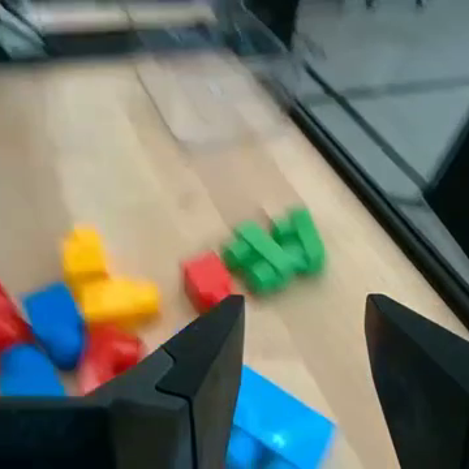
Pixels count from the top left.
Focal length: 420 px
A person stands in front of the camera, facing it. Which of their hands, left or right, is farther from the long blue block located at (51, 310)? left
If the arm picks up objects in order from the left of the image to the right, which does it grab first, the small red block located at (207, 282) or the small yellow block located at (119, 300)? the small yellow block
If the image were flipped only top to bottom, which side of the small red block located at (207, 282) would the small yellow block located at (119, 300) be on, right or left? left
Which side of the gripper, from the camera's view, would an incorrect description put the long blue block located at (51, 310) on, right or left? right
